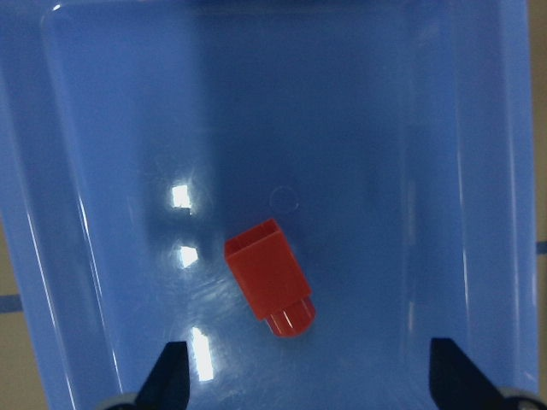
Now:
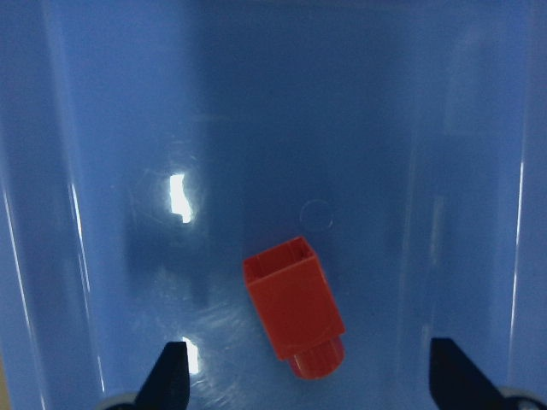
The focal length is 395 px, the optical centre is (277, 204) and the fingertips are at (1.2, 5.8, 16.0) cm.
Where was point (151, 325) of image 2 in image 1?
[152, 303]
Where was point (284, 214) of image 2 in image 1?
[256, 200]
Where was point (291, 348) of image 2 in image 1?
[266, 309]
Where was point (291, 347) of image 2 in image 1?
[266, 308]
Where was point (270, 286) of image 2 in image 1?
[244, 258]
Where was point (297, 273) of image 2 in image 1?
[265, 246]
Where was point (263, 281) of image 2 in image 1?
[238, 254]
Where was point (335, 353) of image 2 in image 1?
[307, 311]
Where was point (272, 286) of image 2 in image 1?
[245, 258]
